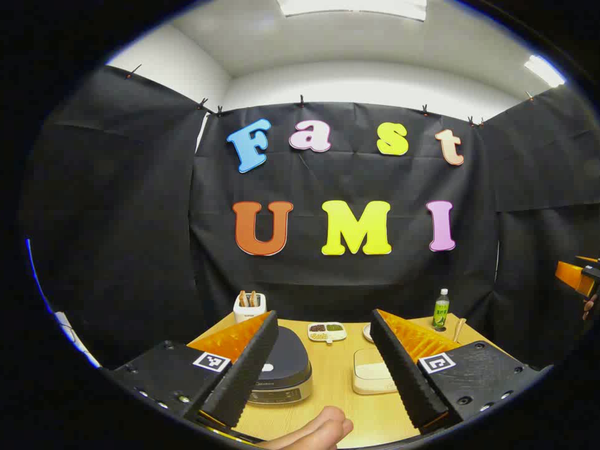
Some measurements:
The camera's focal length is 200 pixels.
Please report the distance between the lens and the small divided dish @ column 327, row 331. 70.5 centimeters.
Is the surface at column 250, row 270 more in the foreground than the cream rice box @ column 371, row 372? (yes/no) No.
What depth would a depth sensor at the camera report for the surface at column 438, row 223? 81.6 centimeters.
